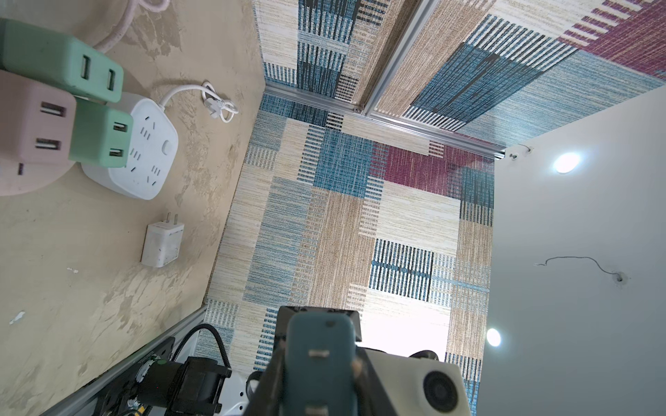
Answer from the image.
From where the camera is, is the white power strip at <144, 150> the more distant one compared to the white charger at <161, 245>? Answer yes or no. No.
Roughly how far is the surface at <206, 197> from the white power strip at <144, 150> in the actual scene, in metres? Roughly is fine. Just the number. 0.29
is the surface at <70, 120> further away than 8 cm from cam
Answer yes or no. Yes.
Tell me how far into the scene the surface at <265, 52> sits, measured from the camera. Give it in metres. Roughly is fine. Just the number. 0.73
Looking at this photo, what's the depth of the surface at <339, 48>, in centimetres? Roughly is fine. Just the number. 65
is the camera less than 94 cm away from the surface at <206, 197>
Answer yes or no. Yes.
